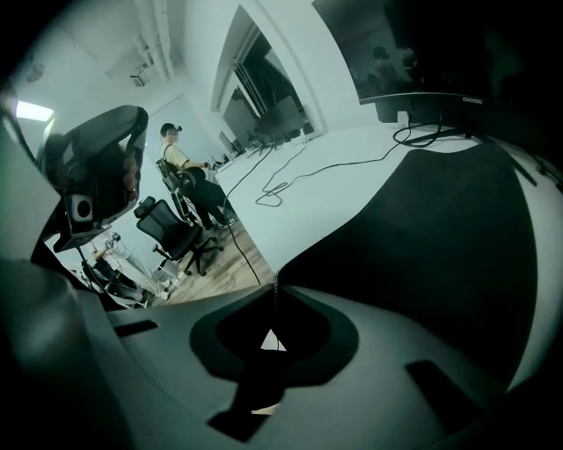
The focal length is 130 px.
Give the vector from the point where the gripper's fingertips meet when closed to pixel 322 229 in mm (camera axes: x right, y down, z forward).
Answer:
(70, -40, 81)

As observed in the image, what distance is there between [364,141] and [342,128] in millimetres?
303

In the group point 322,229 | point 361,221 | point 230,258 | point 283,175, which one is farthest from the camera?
point 230,258

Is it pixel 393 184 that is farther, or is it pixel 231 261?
pixel 231 261

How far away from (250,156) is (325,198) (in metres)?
1.18

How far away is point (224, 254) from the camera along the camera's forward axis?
5.540 feet

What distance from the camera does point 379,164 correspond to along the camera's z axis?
226 millimetres

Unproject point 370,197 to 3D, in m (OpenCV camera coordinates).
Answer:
(0.144, -0.038, 0.183)

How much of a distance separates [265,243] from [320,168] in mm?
245

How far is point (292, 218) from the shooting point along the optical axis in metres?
0.24

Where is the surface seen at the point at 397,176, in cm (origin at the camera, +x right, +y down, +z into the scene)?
(20.4, -7.8, 17.9)

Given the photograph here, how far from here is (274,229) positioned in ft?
0.78

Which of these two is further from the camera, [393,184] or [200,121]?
[200,121]

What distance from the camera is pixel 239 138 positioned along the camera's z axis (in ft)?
4.10

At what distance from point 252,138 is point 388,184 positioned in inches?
50.84

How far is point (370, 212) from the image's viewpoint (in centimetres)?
16.0

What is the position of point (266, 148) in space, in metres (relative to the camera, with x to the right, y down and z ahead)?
(-0.117, -0.650, 1.087)

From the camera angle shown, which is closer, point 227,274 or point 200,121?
point 227,274

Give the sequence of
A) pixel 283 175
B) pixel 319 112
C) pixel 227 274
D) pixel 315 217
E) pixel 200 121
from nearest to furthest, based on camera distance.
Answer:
pixel 315 217
pixel 283 175
pixel 319 112
pixel 227 274
pixel 200 121

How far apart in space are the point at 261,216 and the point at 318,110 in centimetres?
75.2

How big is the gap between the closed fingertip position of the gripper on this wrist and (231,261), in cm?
159.3

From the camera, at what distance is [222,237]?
2.02 m

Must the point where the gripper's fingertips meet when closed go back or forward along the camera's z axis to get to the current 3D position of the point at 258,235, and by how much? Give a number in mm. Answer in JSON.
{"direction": "forward", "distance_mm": 142}

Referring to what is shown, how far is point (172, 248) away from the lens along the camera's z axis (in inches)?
58.32

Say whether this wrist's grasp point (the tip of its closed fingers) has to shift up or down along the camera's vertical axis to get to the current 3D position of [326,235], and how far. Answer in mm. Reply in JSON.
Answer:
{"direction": "up", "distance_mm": 34}

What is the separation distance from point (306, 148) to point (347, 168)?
31.2cm

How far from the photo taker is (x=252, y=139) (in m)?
1.17
